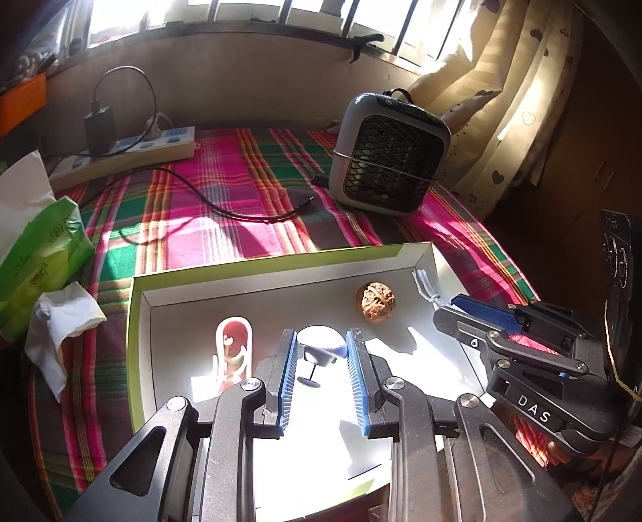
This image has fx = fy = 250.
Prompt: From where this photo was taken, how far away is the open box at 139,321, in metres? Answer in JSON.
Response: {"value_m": 0.118}

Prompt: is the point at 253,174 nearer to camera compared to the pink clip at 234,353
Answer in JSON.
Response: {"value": false}

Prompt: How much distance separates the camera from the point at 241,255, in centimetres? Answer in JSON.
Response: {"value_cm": 19.5}

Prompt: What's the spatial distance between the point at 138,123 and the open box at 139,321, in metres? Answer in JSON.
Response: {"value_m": 0.438}

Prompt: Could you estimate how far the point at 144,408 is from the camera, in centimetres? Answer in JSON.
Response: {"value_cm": 9.0}

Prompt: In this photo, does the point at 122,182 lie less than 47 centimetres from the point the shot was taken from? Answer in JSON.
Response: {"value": true}

